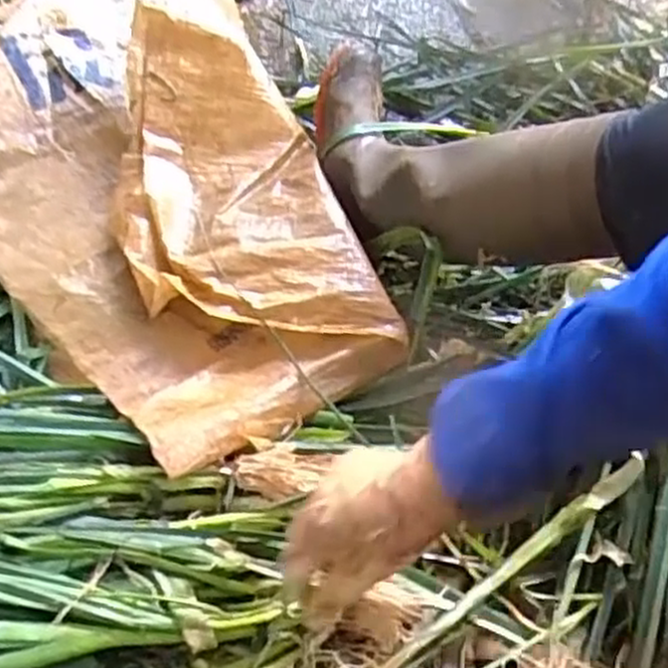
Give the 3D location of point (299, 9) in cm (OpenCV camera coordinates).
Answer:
(-4.9, -46.9, 111.1)

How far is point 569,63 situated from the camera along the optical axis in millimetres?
983

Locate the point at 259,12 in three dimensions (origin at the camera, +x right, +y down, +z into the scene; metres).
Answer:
(-0.104, -0.456, 1.098)

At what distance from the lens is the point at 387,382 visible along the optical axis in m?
0.75

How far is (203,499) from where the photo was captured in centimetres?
68.0

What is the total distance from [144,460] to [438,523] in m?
0.31

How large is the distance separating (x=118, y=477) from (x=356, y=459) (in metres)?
0.25

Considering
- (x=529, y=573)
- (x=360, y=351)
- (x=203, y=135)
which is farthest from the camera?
(x=203, y=135)

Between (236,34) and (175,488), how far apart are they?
549 mm

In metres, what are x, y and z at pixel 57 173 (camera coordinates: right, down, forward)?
(-0.307, -0.182, 0.910)

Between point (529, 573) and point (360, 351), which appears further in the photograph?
point (360, 351)

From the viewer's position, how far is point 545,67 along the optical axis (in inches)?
39.00

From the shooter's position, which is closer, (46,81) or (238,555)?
(238,555)

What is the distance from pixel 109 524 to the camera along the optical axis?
0.64 m

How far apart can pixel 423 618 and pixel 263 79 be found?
1.997 feet

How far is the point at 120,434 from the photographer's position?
2.318 feet

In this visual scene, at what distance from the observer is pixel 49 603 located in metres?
0.60

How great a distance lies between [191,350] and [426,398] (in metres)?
0.23

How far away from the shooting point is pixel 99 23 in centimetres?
100.5

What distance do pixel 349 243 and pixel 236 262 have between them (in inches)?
4.52

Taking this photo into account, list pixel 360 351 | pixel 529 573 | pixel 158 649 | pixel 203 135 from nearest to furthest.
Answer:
pixel 158 649 → pixel 529 573 → pixel 360 351 → pixel 203 135

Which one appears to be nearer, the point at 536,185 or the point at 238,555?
the point at 238,555

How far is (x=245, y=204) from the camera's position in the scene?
828mm
